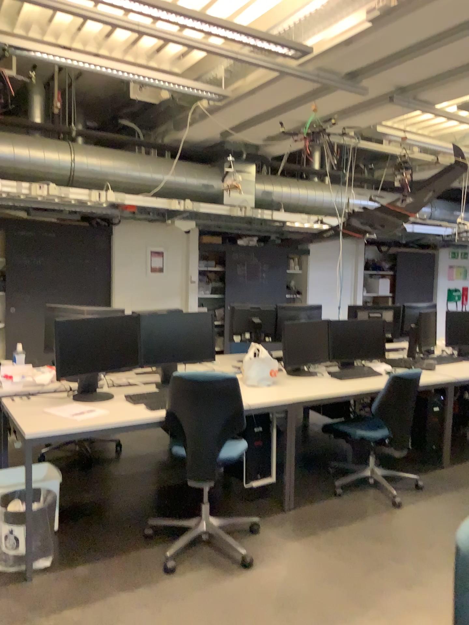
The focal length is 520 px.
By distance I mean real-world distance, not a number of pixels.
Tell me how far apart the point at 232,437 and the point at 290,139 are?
10.3 ft

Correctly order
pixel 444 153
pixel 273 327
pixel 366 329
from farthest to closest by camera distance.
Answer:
pixel 273 327 > pixel 366 329 > pixel 444 153

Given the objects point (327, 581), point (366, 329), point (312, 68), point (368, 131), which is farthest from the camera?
point (366, 329)

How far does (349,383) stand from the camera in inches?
147

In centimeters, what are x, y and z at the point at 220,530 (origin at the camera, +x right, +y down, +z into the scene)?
(-9, 127, 301)

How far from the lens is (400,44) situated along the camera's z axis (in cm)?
295

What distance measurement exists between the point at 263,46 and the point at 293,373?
92.9 inches

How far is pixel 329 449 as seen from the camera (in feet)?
14.6

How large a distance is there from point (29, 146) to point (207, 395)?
306 cm

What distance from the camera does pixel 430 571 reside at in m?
2.66

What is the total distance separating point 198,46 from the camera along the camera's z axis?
2.95 metres

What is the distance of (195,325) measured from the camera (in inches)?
143

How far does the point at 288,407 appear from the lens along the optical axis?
3391 millimetres

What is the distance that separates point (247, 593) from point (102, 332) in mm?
1652

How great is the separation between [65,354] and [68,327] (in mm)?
156

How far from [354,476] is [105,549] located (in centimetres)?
185

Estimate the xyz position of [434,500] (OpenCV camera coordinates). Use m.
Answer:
(1.35, 1.29, 3.54)

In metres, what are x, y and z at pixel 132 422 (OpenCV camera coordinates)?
(-0.55, 0.59, 2.75)

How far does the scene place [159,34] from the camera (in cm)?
290

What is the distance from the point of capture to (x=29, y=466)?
309 cm

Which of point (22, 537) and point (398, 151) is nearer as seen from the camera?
point (22, 537)

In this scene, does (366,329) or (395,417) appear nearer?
(395,417)

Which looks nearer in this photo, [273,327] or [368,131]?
[368,131]
